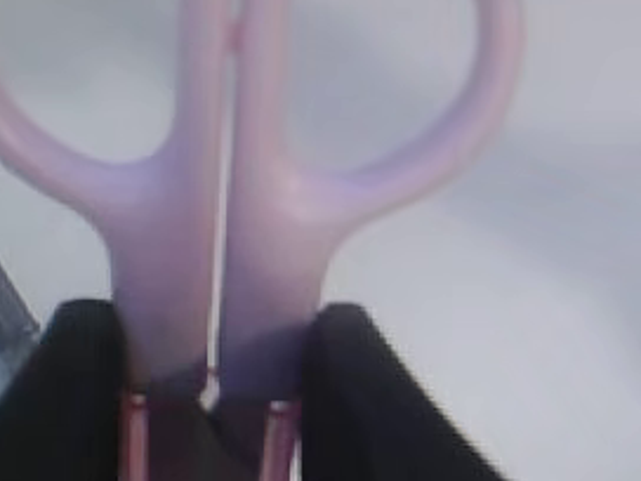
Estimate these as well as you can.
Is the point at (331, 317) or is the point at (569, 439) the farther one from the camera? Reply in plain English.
Checking the point at (331, 317) against the point at (569, 439), the farther from the camera turns out to be the point at (569, 439).
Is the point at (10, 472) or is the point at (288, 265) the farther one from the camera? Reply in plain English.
Checking the point at (10, 472) against the point at (288, 265), the farther from the camera turns out to be the point at (288, 265).
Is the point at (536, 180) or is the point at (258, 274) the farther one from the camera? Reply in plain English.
Checking the point at (536, 180) against the point at (258, 274), the farther from the camera turns out to be the point at (536, 180).
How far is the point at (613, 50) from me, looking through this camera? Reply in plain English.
The camera depth at the point at (613, 50) is 561 millimetres.
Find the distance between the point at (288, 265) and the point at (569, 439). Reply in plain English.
A string stretched from the point at (288, 265) to the point at (569, 439) would measure 359 millimetres.
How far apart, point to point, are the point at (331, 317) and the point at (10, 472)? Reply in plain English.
As the crow flies, the point at (331, 317) to the point at (10, 472) is 40 millimetres.
